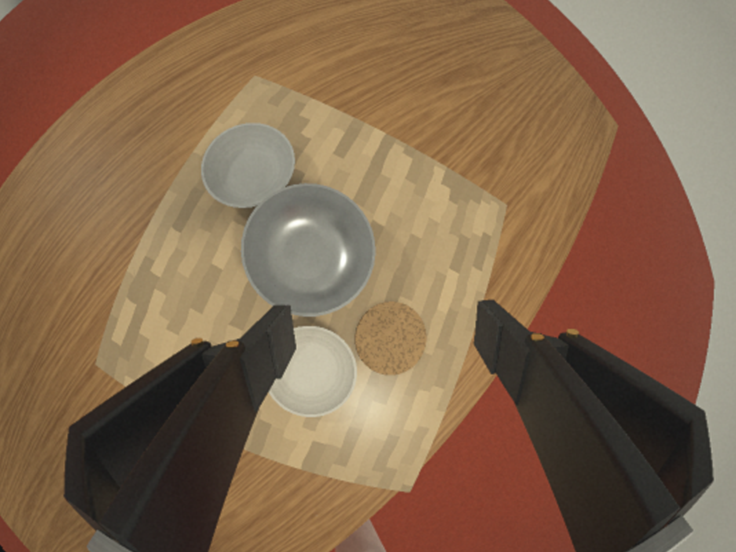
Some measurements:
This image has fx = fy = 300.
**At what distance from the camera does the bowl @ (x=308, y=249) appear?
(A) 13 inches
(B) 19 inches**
(A) 13 inches

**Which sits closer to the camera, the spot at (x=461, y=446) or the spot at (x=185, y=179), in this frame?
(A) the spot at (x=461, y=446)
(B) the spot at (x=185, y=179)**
(B) the spot at (x=185, y=179)

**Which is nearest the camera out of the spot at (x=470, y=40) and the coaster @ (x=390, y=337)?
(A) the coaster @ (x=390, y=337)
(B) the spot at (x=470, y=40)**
(A) the coaster @ (x=390, y=337)

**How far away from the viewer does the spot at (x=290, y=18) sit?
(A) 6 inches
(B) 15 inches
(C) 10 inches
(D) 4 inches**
(B) 15 inches

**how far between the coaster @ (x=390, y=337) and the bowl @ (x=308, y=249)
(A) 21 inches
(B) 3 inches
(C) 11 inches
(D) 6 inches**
(D) 6 inches

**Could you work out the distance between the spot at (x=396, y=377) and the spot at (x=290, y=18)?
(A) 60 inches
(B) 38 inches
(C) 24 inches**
(C) 24 inches

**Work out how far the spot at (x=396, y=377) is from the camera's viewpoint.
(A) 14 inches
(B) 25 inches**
(A) 14 inches

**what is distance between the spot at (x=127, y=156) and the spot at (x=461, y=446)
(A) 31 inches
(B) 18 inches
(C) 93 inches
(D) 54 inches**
(D) 54 inches

